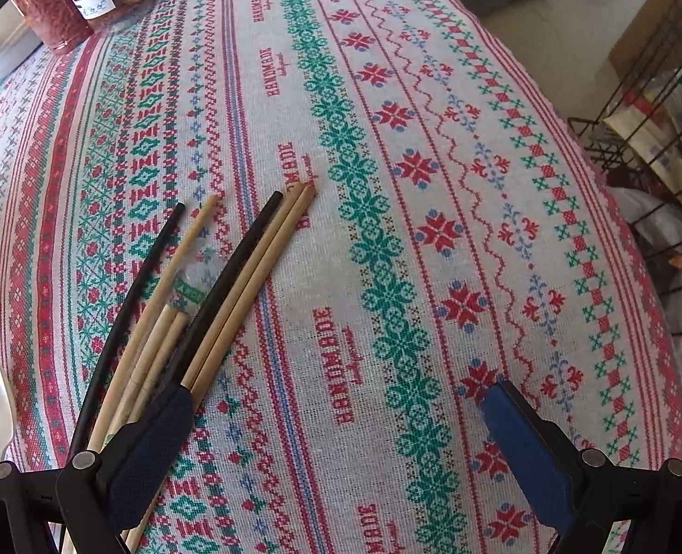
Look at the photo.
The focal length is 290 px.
How far off is the point at (494,385) from the point at (111,472)? Answer in millimeters. Reply in plain English. Taking depth into account, the point at (111,472) and the point at (494,385) are 114 mm apart.
Estimate how far from the lens the point at (364,454) is. Answer in millimeters. Reply in plain English. The z-distance from the camera to the point at (364,454) is 106 mm.
So how far away from us is the point at (307,162) in this picture? Answer in millimeters. Reply in plain English. Along the camera's viewing axis, the point at (307,162) is 134 mm out.
dist the point at (367,325) to the point at (234,104)? Answer in millimeters. Reply in plain English. A string stretched from the point at (367,325) to the point at (234,104) would measure 119 mm.
Depth of the point at (494,385) from the viewer? Answer in millimeters. Reply in plain English. The camera is separated from the point at (494,385) by 100 mm.
Depth to the point at (234,104), please. Answer in millimeters. Reply in plain English. The range from the camera to the point at (234,104) is 144 mm.
